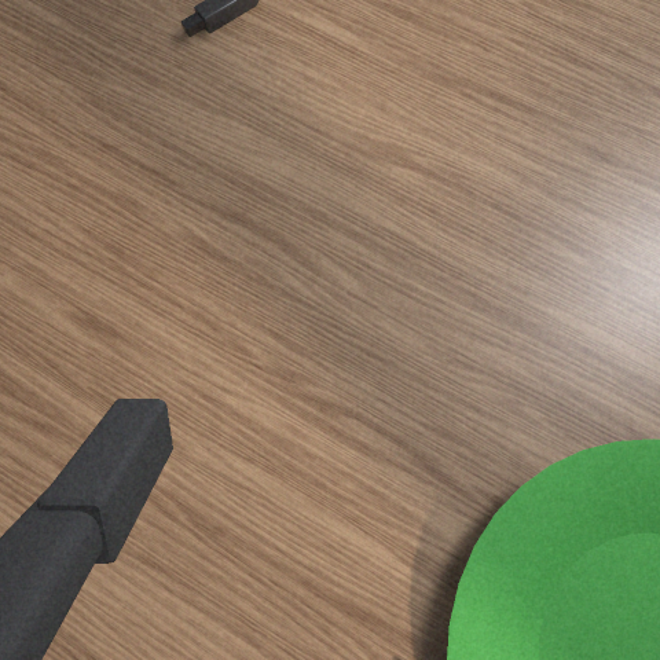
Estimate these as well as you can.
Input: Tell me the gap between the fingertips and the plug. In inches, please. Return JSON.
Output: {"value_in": 14.3}
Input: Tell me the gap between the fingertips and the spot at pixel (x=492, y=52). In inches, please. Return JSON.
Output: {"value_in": 13.5}
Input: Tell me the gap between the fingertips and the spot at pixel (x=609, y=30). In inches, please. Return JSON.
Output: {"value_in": 14.8}
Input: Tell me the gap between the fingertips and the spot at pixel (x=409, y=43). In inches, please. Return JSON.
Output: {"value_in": 13.5}
